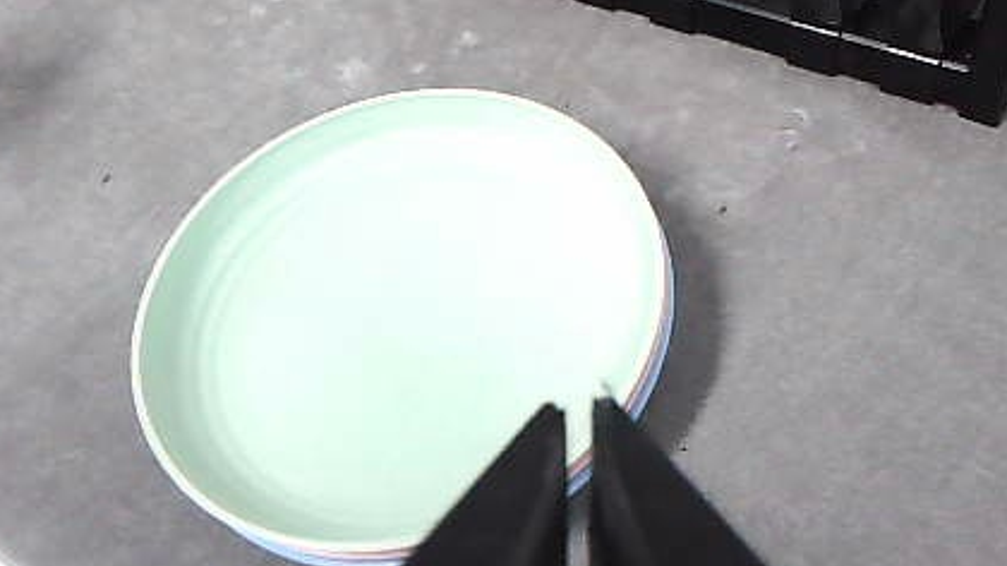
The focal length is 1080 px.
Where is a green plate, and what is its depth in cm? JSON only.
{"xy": [435, 265], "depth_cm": 44.7}
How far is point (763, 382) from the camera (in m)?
0.399
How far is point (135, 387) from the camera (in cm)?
40.1
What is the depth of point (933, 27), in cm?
45.6
